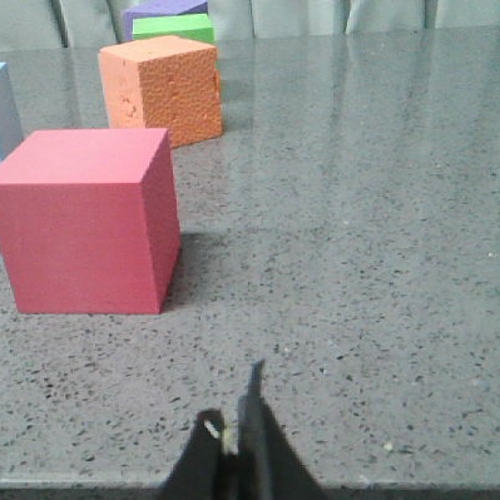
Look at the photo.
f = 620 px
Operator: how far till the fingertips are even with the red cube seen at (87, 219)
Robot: Close to 13.3 cm.
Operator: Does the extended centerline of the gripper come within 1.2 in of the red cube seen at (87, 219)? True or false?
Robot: false
